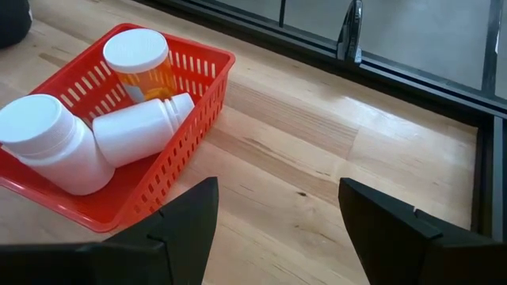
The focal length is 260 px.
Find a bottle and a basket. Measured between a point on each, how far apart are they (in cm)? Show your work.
Bottle: pixel (46, 137), depth ≈ 14.1 cm
Basket: pixel (85, 85), depth ≈ 19.7 cm
Difference in the image plane ≈ 4.4 cm
Depth difference = 19.7 - 14.1 = 5.6 cm
Straight-line distance = √(difference in the image plane² + depth difference²) = √(4.4² + 5.6²) = 7.1 cm
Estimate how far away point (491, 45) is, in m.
1.755
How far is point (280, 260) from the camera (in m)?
0.174
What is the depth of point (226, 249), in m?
0.177
